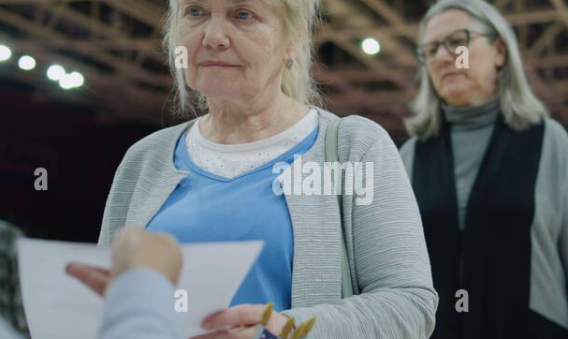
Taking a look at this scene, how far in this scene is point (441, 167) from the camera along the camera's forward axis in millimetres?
2251

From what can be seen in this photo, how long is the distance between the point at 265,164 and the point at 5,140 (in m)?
8.05

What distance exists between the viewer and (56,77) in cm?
1031

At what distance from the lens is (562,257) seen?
217 centimetres

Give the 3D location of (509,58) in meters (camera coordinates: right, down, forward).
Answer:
(0.60, -0.29, 2.35)

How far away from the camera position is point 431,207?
2201 mm

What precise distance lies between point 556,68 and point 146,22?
6670 mm

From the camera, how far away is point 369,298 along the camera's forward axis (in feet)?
4.05

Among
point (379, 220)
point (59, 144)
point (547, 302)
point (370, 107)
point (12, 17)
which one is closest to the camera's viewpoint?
point (379, 220)

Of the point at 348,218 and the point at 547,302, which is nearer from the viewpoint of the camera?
the point at 348,218

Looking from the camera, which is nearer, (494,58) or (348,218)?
(348,218)

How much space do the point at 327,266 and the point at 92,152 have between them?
4222 millimetres

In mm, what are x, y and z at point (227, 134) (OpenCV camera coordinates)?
(-88, -55, 1416)

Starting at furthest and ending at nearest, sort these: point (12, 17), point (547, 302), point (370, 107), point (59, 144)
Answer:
point (370, 107)
point (12, 17)
point (59, 144)
point (547, 302)

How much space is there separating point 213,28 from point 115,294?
0.63 metres

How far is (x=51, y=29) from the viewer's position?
11.3 m

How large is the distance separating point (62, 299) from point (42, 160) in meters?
8.57

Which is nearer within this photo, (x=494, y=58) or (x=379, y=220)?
(x=379, y=220)

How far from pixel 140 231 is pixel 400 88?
14.7 m

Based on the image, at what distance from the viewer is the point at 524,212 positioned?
210 centimetres

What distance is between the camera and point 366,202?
1.30m

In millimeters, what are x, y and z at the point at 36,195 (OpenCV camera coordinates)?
(-2576, 274, 9411)

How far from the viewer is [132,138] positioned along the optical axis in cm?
202
